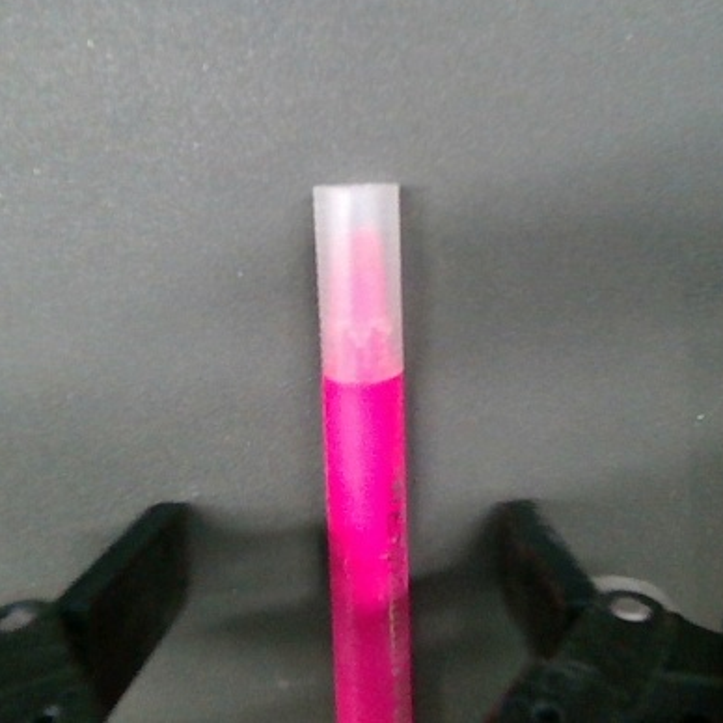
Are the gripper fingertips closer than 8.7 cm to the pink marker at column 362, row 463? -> yes
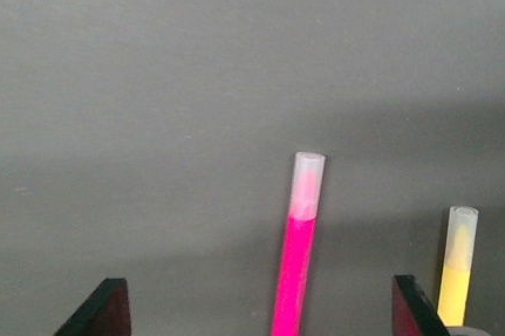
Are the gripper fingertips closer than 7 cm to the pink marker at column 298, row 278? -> no
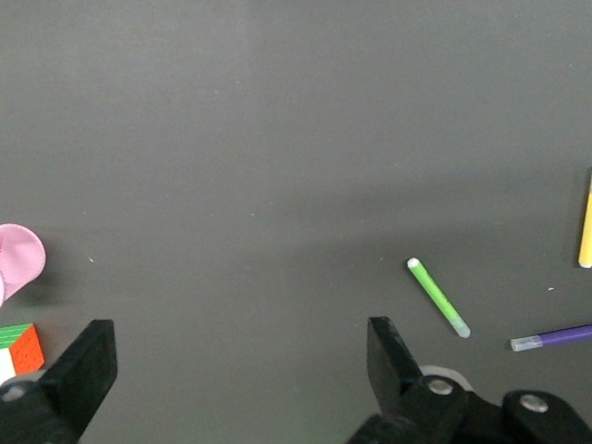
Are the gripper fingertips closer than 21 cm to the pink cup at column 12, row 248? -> no
